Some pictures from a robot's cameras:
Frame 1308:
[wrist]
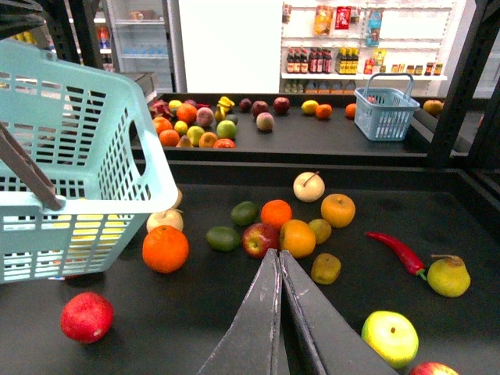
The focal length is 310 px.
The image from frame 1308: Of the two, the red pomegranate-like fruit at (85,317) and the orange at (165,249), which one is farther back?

the orange

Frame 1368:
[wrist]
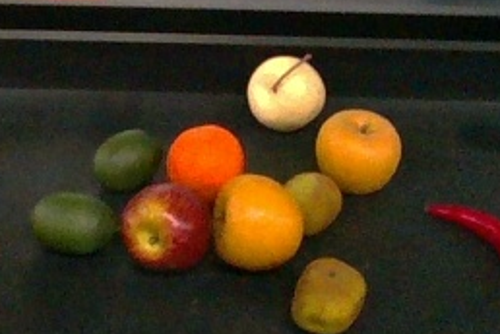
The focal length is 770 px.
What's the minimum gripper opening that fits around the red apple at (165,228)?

8.0 centimetres

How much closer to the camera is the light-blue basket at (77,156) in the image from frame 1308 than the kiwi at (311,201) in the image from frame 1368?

19.9 centimetres

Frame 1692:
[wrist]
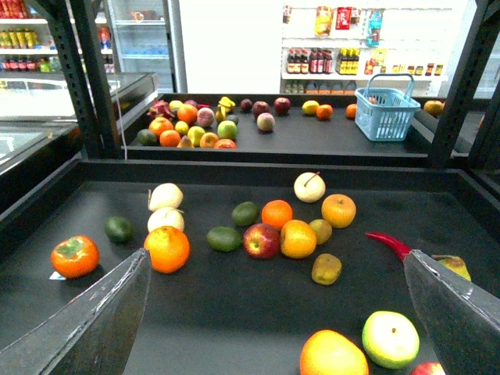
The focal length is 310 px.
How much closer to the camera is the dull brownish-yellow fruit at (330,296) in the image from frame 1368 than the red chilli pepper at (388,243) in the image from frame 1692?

11.1 centimetres

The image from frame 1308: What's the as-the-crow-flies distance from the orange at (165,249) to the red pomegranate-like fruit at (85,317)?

18.4 centimetres

